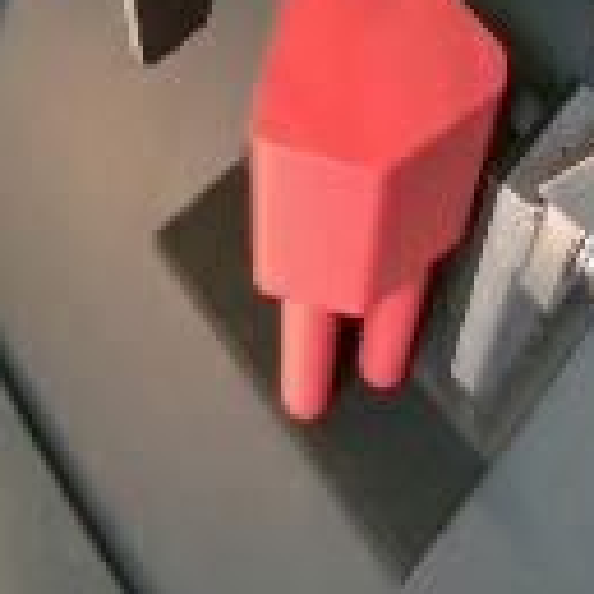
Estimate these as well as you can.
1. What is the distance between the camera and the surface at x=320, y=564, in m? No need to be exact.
0.27 meters
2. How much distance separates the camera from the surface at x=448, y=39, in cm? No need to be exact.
15 centimeters
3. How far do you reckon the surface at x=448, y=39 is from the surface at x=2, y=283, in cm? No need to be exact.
27 centimeters
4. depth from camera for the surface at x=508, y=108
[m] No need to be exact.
0.21 meters
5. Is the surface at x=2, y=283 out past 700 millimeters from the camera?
no
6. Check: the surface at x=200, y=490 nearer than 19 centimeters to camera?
no
